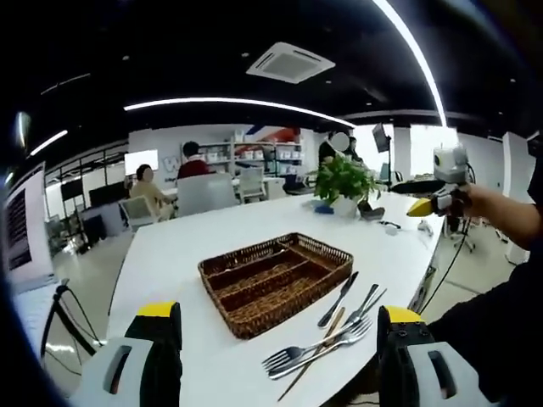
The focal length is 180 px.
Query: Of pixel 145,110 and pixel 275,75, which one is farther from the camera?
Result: pixel 145,110
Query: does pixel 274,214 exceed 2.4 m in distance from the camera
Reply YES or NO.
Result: NO
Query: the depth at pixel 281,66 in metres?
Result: 1.74 m
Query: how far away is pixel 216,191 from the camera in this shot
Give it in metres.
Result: 1.28 m
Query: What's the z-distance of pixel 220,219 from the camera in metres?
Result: 0.98 m
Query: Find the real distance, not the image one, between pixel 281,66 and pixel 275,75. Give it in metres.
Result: 0.29 m
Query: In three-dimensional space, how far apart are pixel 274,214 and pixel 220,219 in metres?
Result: 0.31 m
